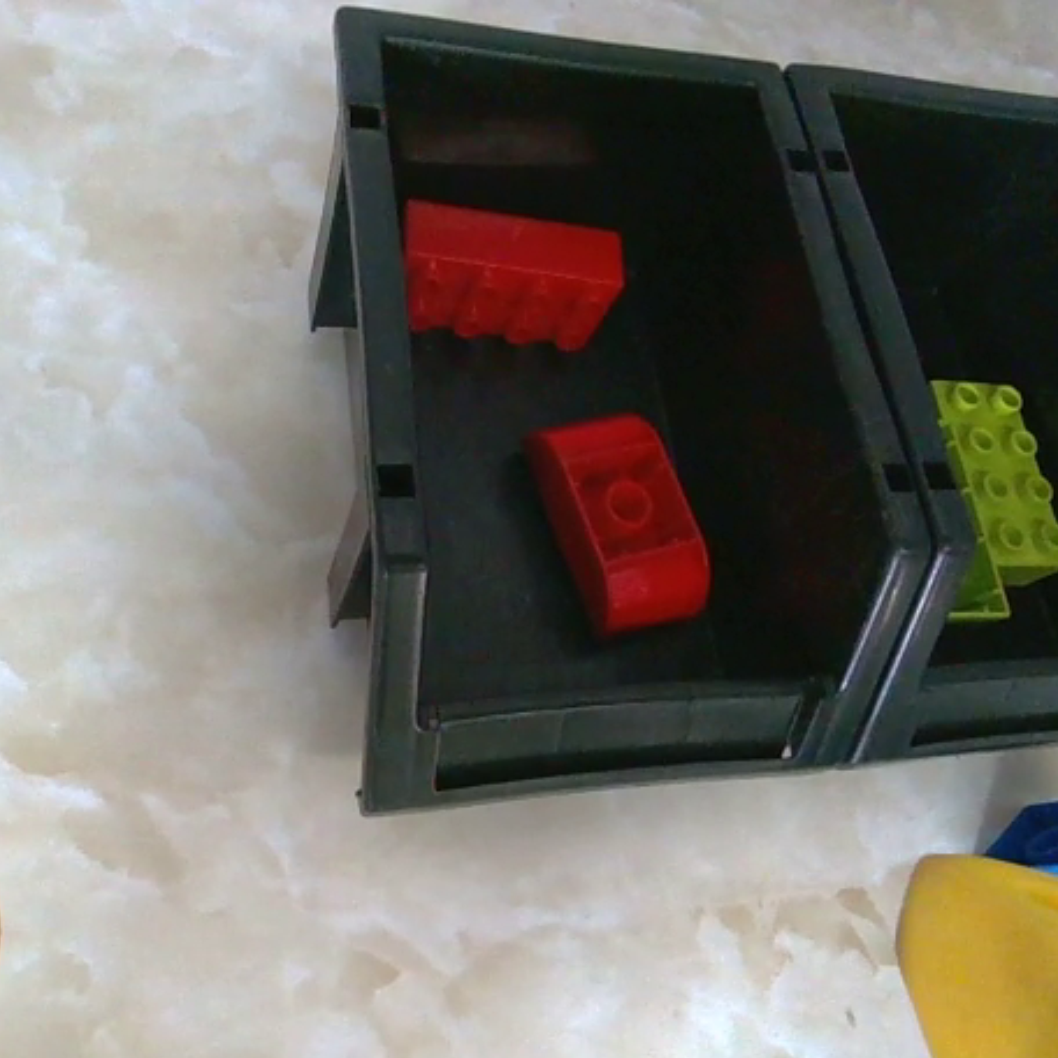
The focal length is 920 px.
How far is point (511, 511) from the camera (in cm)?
26.3
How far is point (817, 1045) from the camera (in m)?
0.230
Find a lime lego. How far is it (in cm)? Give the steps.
Pixel: (994, 488)
Endpoints: (994, 386), (1008, 585)
Size in the image = √((1008 - 994)² + (585 - 386)²) = 199 px
Actual size ≈ 6.4 cm
Depth = focal length × actual size / size in the image = 920 × 6.4 / 199 = 29.6 cm
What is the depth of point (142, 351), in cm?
25.9
